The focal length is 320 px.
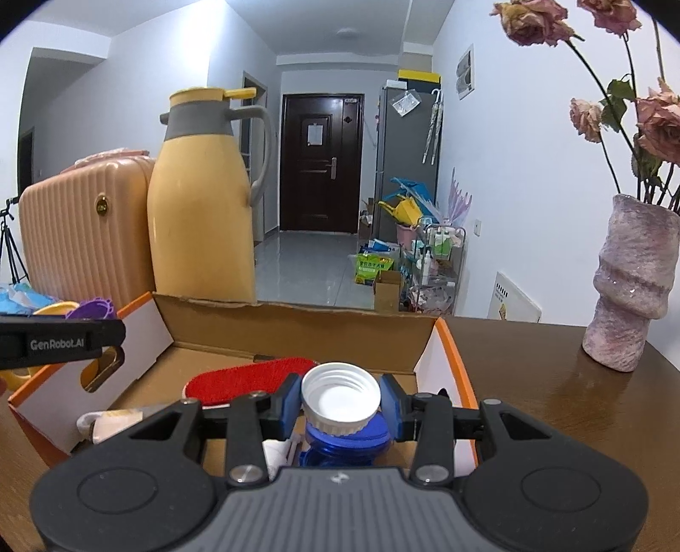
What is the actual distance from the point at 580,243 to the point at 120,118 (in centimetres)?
349.8

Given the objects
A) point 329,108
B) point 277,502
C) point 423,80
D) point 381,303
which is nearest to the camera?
point 277,502

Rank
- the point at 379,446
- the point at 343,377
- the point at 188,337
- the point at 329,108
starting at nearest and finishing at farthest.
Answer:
the point at 343,377
the point at 379,446
the point at 188,337
the point at 329,108

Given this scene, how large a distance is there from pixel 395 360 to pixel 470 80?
2.01m

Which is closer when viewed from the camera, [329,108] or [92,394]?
[92,394]

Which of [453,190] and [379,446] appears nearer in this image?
[379,446]

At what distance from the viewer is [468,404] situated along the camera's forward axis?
18.4 cm

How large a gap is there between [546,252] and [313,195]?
3811mm

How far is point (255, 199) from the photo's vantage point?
354mm

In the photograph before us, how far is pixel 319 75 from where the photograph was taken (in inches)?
140.87

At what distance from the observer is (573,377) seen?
1.049ft

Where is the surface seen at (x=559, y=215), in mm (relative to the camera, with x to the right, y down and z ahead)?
(699, -293, 809)

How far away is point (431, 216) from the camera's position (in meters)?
2.08

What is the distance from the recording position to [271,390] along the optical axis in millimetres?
250

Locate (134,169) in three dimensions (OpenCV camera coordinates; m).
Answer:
(-0.263, -0.175, 0.312)

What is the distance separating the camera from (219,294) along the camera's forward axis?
1.195 feet

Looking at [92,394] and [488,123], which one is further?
[488,123]

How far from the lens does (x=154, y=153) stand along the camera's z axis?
2.20 m

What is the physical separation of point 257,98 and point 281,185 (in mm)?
1357

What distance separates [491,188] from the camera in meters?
1.38

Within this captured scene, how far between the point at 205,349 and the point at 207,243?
0.12 meters

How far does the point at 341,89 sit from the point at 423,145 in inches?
82.45

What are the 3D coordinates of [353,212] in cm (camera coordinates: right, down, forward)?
(17.8, -132.8, 430.6)
